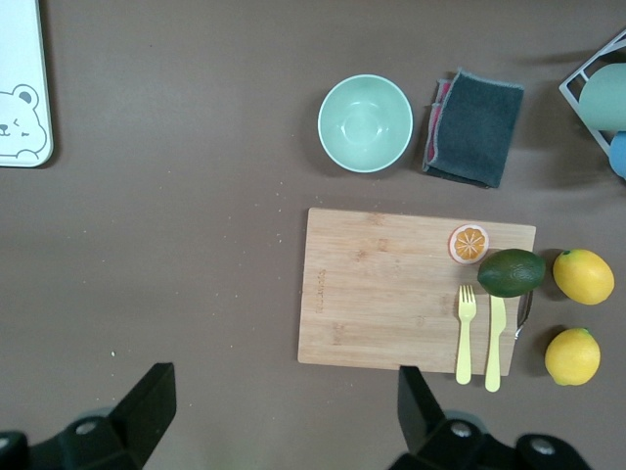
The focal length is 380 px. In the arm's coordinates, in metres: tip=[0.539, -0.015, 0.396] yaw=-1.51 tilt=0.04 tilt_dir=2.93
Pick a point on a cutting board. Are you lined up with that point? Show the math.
Cutting board: at (391, 288)
Going straight down, the gripper lands at: (308, 236)
Error right in the picture ≈ 0.121 m
Error up in the picture ≈ -0.081 m
Picture right, in the arm's axes = (cos(yaw), sin(yaw)) = (cos(-1.51), sin(-1.51)) = (0.061, -0.998)
Picture up, in the arm's axes = (-sin(yaw), cos(yaw)) = (0.998, 0.061)
Move = error right × picture right + error up × picture up = 0.121 × (0.061, -0.998) + (-0.081) × (0.998, 0.061) = (-0.073, -0.126) m
New position = tip + move = (0.539, -0.015) + (-0.073, -0.126) = (0.466, -0.141) m
Length of the move = √((-0.073)² + (-0.126)²) = 0.146 m
Lined up (within 0.02 m)? 0.146 ≥ 0.02, so no
